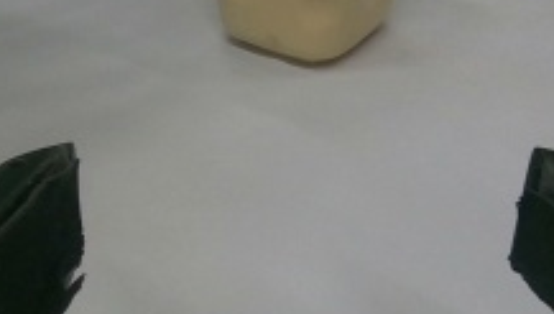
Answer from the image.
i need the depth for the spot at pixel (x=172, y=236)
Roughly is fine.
0.21 meters.
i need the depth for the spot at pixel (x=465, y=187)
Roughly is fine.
0.23 meters.
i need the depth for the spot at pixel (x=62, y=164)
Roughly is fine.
0.09 meters.
